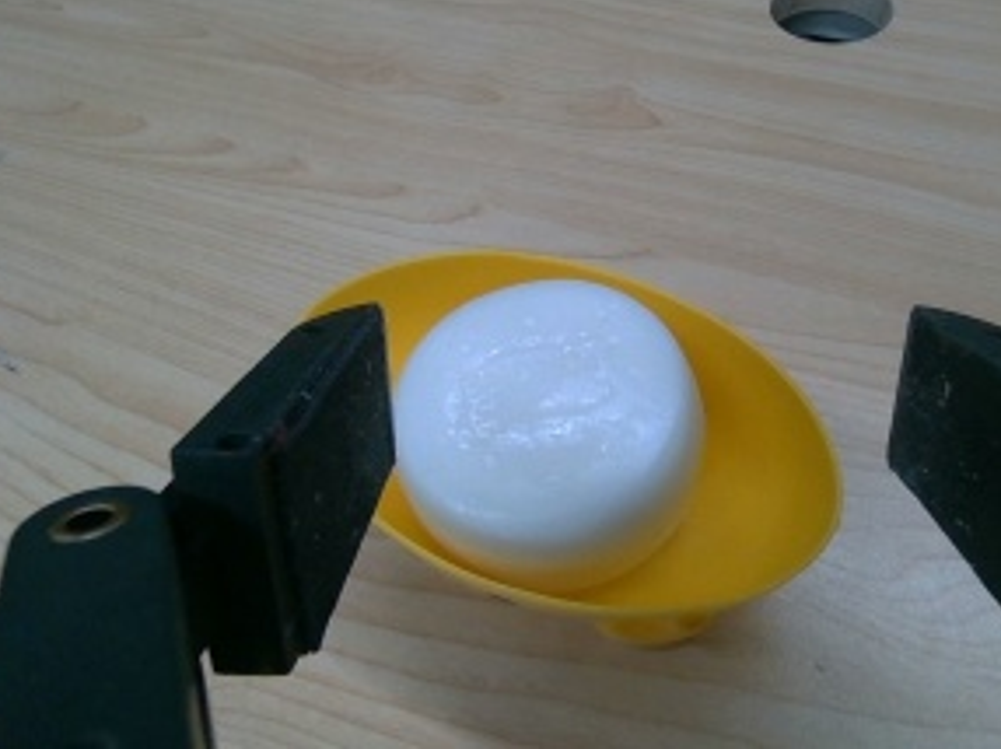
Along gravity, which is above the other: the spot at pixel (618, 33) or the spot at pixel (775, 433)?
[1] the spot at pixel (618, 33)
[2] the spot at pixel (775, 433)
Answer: [2] the spot at pixel (775, 433)
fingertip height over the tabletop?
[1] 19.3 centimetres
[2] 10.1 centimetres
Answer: [2] 10.1 centimetres
